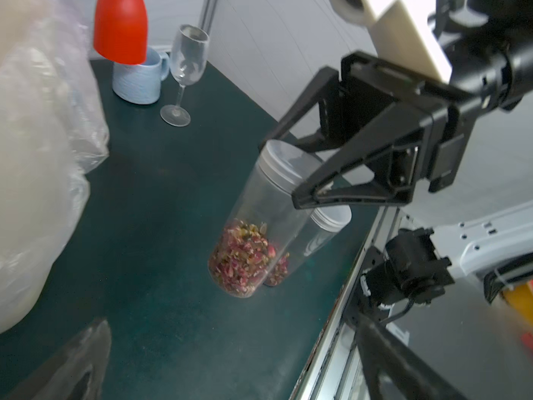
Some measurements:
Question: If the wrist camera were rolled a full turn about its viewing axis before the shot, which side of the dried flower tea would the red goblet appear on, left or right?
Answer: Left

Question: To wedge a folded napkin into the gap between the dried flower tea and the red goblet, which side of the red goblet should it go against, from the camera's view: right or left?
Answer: Right

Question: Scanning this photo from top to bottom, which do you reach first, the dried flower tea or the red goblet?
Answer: The red goblet

